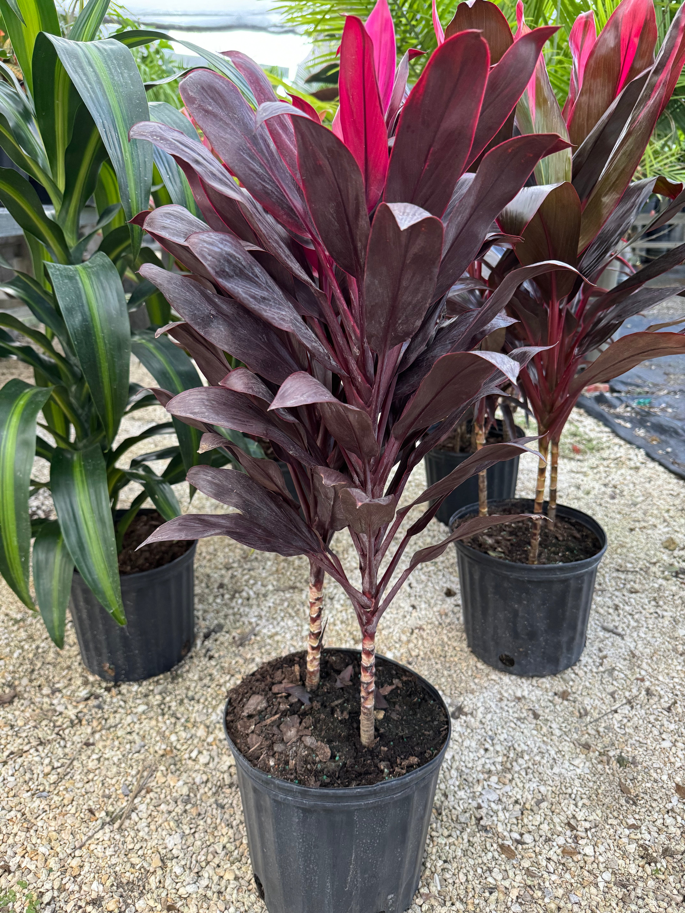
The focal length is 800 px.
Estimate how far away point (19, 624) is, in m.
1.690
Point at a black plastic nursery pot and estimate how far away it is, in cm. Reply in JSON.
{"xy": [526, 602], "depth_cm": 149.7}
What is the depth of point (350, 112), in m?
0.746
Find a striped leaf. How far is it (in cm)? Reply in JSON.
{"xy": [113, 113], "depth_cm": 101.2}
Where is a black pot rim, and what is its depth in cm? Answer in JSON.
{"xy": [347, 791], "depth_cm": 94.3}
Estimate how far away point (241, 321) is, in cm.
85.9
